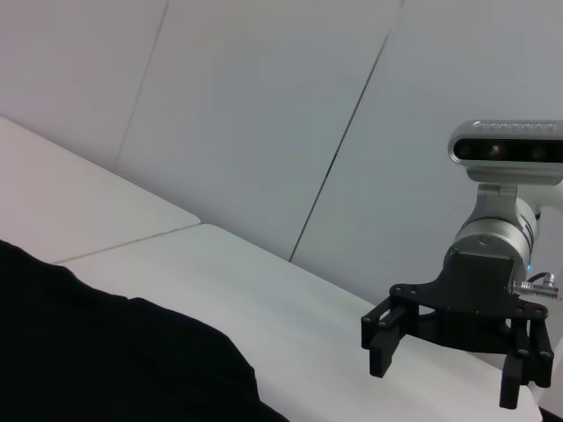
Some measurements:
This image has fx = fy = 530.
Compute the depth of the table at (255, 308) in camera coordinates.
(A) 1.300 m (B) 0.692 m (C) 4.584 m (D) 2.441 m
B
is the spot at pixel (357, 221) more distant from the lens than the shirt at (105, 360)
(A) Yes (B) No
A
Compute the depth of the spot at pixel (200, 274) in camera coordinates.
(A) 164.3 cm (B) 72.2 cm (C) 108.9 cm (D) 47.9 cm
B
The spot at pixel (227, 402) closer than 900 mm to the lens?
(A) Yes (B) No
A
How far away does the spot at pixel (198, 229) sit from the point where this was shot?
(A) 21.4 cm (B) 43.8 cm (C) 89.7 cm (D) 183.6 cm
C
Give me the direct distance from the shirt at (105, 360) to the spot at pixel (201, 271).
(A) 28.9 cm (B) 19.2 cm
A
